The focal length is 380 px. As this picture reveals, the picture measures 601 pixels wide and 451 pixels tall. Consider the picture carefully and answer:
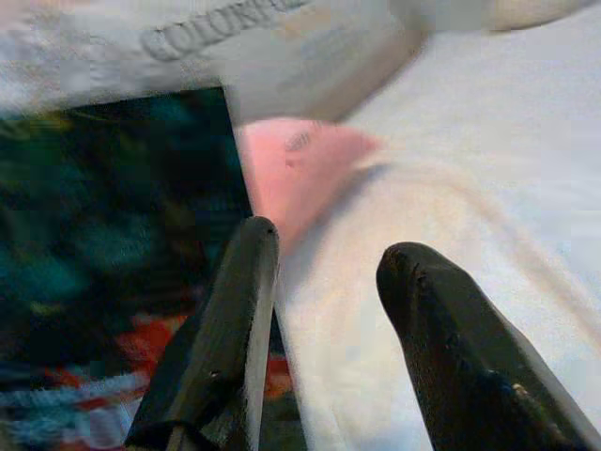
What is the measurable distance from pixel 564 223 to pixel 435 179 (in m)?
0.17

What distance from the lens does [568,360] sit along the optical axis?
0.26m

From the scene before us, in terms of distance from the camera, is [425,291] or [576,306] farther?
[576,306]

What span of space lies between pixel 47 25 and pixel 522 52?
2.911 feet

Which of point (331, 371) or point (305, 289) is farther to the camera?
point (305, 289)

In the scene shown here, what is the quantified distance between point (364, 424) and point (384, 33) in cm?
96.8

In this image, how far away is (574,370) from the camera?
0.25 metres

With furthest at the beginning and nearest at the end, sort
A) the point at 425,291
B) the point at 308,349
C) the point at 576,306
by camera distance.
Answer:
the point at 308,349, the point at 576,306, the point at 425,291

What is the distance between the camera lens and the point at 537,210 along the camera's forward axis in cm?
38.6

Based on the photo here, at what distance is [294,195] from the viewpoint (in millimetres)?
434

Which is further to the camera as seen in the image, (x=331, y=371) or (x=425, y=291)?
(x=331, y=371)

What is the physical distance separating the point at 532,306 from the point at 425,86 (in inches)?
26.94

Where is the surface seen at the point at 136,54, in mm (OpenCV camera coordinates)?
(-259, -264, 599)

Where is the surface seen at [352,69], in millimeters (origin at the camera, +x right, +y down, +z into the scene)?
(124, -356, 888)

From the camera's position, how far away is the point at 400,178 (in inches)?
21.29

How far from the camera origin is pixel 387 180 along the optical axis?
1.803 feet

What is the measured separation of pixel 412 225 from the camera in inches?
17.22

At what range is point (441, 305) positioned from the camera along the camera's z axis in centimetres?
6.9

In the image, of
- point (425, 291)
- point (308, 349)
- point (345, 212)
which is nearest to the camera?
point (425, 291)

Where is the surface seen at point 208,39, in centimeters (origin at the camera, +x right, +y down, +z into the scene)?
(-16.4, -32.2, 67.3)

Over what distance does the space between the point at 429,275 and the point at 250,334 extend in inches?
1.52

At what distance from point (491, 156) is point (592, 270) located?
238 mm

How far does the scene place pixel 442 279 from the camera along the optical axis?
7.5 centimetres
